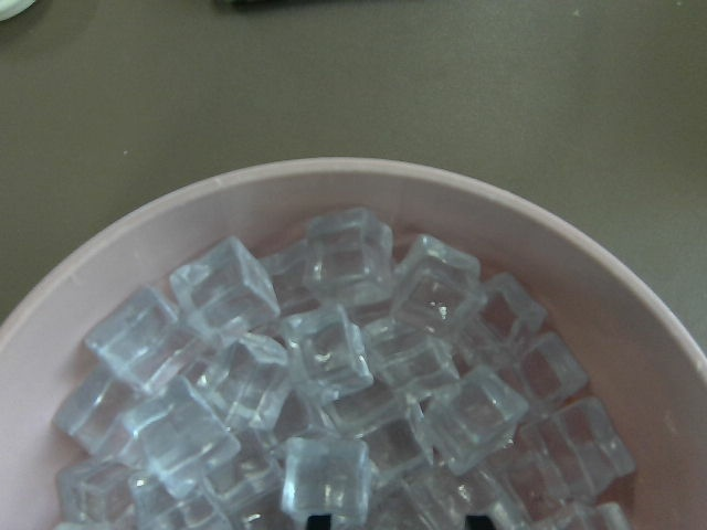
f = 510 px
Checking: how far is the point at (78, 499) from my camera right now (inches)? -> about 6.2 inches
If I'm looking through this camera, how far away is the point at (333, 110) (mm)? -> about 227 millimetres
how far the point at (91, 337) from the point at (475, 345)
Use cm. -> about 11.4 centimetres
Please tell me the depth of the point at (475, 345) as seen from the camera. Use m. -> about 0.158 metres
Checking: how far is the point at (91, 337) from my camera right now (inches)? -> about 5.8 inches
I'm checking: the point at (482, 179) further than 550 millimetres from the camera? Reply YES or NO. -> NO
